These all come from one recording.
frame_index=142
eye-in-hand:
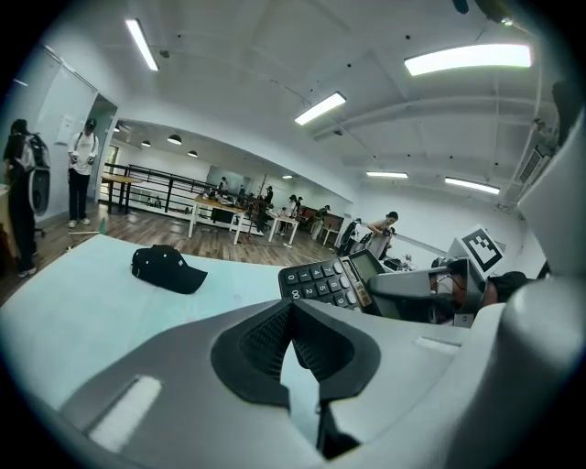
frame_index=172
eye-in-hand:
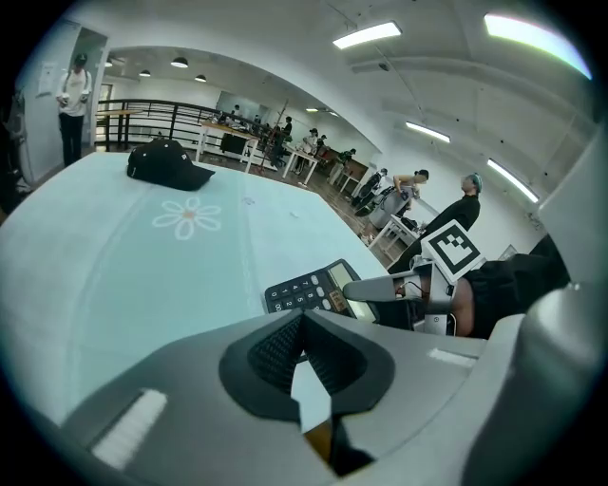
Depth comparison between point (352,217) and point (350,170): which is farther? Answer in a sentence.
Comparing how far point (352,217) and point (350,170) are from the camera, the farther is point (350,170).
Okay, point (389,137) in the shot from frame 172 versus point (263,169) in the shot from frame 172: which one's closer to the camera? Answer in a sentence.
Between point (389,137) in the shot from frame 172 and point (263,169) in the shot from frame 172, the one closer to the camera is point (263,169) in the shot from frame 172.
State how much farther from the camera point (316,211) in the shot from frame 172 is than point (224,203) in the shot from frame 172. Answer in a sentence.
Point (316,211) in the shot from frame 172 sits deeper in the scene than point (224,203) in the shot from frame 172, by 26 cm.
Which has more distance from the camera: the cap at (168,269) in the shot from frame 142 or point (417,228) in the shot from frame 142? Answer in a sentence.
Between the cap at (168,269) in the shot from frame 142 and point (417,228) in the shot from frame 142, the one that lies farther from the camera is point (417,228) in the shot from frame 142.
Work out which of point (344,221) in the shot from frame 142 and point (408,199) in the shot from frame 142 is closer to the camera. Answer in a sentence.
Looking at point (344,221) in the shot from frame 142 and point (408,199) in the shot from frame 142, what sits nearer the lens is point (408,199) in the shot from frame 142.
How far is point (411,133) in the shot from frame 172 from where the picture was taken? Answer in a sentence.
The range from the camera to point (411,133) in the shot from frame 172 is 333 cm.
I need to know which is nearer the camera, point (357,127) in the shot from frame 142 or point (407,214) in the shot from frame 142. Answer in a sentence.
Between point (357,127) in the shot from frame 142 and point (407,214) in the shot from frame 142, the lens is nearest to point (357,127) in the shot from frame 142.
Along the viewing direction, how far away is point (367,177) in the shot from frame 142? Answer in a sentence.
Point (367,177) in the shot from frame 142 lies at roughly 461 cm from the camera.
